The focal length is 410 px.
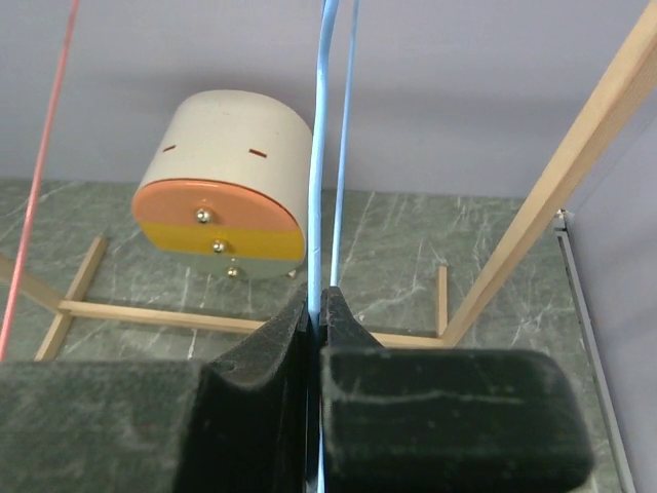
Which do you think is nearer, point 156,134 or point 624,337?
point 624,337

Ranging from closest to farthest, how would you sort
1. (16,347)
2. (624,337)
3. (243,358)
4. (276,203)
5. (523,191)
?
(243,358)
(276,203)
(624,337)
(16,347)
(523,191)

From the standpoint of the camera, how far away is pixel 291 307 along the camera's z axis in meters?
0.12

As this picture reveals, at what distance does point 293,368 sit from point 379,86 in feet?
1.84

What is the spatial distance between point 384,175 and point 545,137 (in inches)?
10.45

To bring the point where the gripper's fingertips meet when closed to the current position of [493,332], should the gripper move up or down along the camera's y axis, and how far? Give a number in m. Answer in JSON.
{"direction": "down", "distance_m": 0.120}

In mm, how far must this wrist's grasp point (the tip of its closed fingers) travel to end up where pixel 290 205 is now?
362

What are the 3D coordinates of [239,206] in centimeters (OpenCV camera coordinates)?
(-11.5, -4.4, 48.1)

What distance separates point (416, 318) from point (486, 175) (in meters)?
0.29

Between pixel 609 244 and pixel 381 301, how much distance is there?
369 millimetres

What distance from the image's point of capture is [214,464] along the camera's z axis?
1.31 inches

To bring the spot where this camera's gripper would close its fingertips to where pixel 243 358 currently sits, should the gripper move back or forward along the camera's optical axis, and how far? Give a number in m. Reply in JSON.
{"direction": "back", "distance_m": 0.068}

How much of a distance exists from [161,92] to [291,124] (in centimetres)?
22.1

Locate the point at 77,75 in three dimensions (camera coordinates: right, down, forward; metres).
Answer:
(-0.386, -0.250, 0.595)

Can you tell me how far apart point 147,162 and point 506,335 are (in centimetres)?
69.3

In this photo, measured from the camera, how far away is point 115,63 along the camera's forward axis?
573 mm

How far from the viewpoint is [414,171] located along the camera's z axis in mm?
717

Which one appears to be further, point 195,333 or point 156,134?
point 156,134

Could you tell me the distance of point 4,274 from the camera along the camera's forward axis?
522 mm

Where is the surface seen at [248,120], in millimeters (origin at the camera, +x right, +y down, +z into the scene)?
(-113, -159, 522)

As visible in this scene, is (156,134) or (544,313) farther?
(156,134)

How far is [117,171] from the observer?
30.46 inches

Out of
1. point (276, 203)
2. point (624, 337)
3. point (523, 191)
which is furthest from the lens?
point (523, 191)

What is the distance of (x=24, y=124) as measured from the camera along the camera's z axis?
0.69 metres

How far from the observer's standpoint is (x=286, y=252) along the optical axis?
1.856ft

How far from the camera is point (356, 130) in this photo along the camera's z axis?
0.65 m

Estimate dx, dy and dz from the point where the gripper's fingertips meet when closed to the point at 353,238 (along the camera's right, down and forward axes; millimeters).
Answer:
(34, -25, 566)
